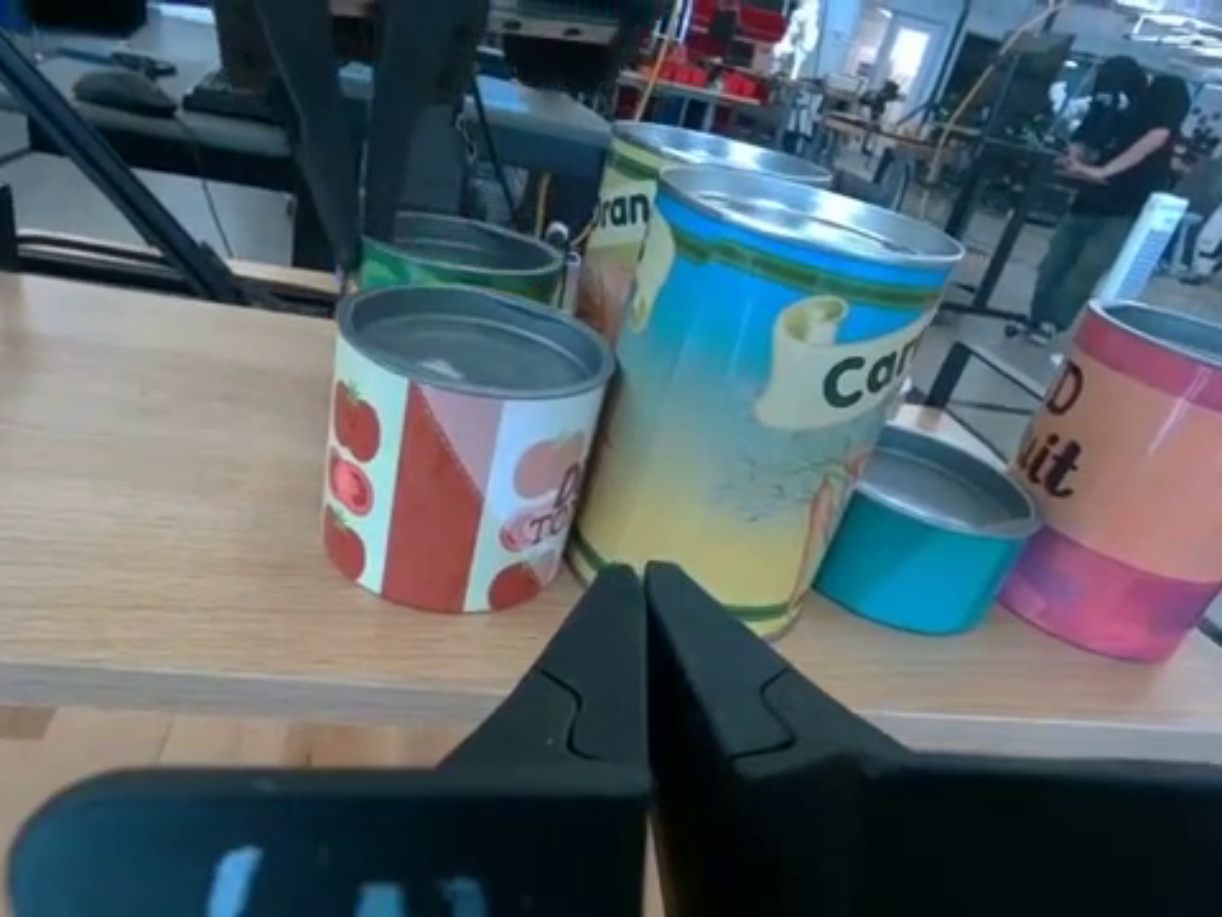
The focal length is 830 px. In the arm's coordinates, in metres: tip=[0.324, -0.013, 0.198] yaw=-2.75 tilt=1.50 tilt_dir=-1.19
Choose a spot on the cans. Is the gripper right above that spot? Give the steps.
Cans: pixel (462, 472)
Spot straight below the gripper: (544, 913)
Offset right in the image ≈ -0.026 m
Offset up in the image ≈ 0.067 m
Image right, in the arm's axes = (cos(yaw), sin(yaw)) = (cos(-2.75), sin(-2.75)) = (-0.924, -0.382)
Image up, in the arm's axes = (-sin(yaw), cos(yaw)) = (0.382, -0.924)
Move = offset right × image right + offset up × image up = -0.026 × (-0.924, -0.382) + 0.067 × (0.382, -0.924) = (0.050, -0.052) m
Target = tip + move = (0.324, -0.013) + (0.050, -0.052) = (0.374, -0.065) m
Length of the move = √(0.050² + (-0.052)²) = 0.072 m
Lined up (within 0.02 m)? 0.072 ≥ 0.02, so no
